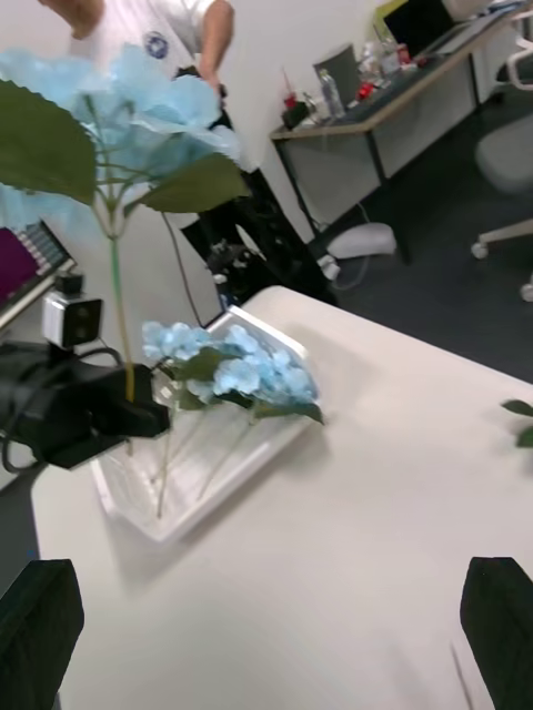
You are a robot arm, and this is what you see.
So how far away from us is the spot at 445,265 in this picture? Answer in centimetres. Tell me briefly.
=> Along the camera's viewing axis, the spot at 445,265 is 202.3 cm out.
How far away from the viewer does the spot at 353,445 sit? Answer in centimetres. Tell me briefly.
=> Along the camera's viewing axis, the spot at 353,445 is 63.5 cm out.
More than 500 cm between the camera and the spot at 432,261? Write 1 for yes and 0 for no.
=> 0
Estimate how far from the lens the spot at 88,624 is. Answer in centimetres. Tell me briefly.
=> In this image, the depth of the spot at 88,624 is roughly 62.2 cm.
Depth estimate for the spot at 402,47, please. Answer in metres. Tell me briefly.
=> Looking through the camera, the spot at 402,47 is about 2.041 m away.
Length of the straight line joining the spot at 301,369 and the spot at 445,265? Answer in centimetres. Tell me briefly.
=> The distance separating the spot at 301,369 and the spot at 445,265 is roughly 165.1 cm.
